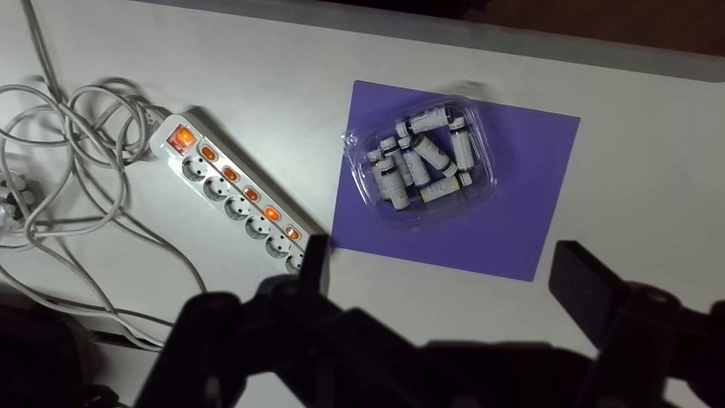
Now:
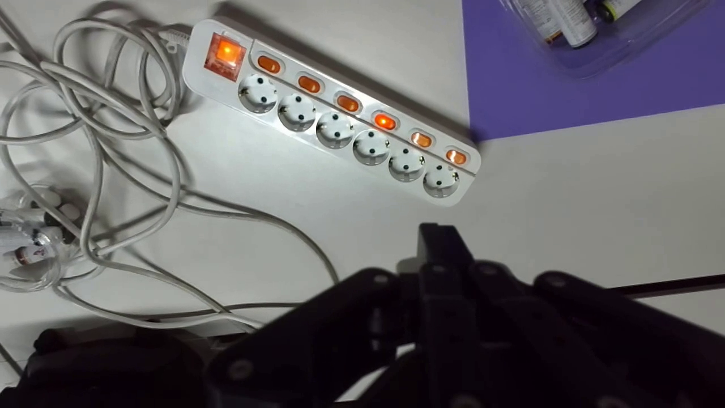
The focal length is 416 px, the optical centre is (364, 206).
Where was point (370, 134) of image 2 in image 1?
[261, 218]
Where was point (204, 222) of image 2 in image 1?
[125, 238]
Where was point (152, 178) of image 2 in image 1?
[101, 194]
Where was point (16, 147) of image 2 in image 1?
[12, 143]
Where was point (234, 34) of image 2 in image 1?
[193, 129]
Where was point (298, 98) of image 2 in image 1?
[221, 179]
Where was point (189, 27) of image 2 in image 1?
[168, 113]
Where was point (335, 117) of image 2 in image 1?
[242, 199]
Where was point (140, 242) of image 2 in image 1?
[70, 237]
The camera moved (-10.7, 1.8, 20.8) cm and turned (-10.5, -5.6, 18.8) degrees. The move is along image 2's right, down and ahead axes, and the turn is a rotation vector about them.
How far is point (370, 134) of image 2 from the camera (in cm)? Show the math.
In image 1: (261, 218)
Lens distortion: small
Without the rotation = (261, 218) rotated by (10.5, 5.6, -18.8) degrees = (299, 169)
Disparity in x = 299 - 370 = -71 px
Pixels from centre = 299 - 364 = -65 px
Depth = (focal length * move right - pixels from centre * move ahead) / disparity = (416 * (-10.7) - (-65) * 20.8) / (-71) = (-4451.2 - (-1352)) / (-71) = -3099.2 / (-71) = 43.7 cm
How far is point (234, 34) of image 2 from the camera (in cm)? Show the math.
In image 1: (193, 129)
Lens distortion: small
Without the rotation = (193, 129) rotated by (10.5, 5.6, -18.8) degrees = (205, 107)
Disparity in y = 107 - 34 = 73 px
Pixels from centre = 107 - 206 = -99 px
Depth = (focal length * move down - pixels from centre * move ahead) / disparity = (416 * 1.8 - (-99) * 20.8) / 73 = (748.8 - (-2059.2)) / 73 = 2808 / 73 = 38.5 cm
